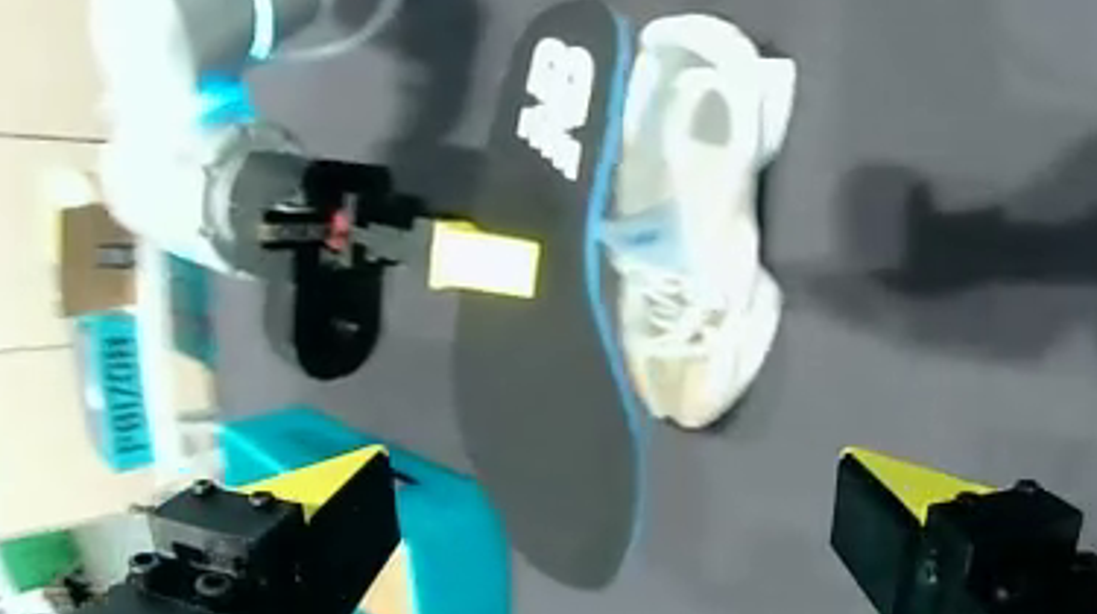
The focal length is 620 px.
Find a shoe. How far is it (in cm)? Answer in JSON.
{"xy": [703, 106], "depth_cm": 43.5}
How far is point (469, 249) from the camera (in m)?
0.239
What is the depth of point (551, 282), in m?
0.239
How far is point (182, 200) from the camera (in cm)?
29.1
